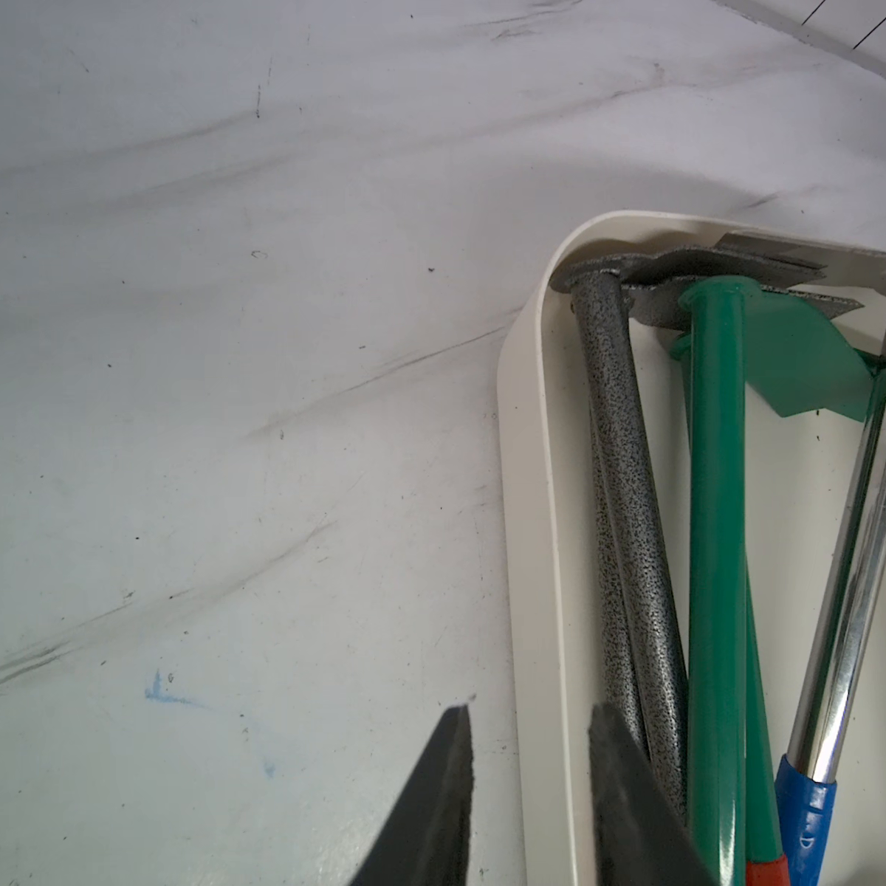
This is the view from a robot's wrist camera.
[INFO] approach-axis distance from fingertips to the speckled grey hoe at pixel (618, 669): 97 mm
[INFO] the speckled grey hoe at pixel (618, 669) horizontal side vs hand: right
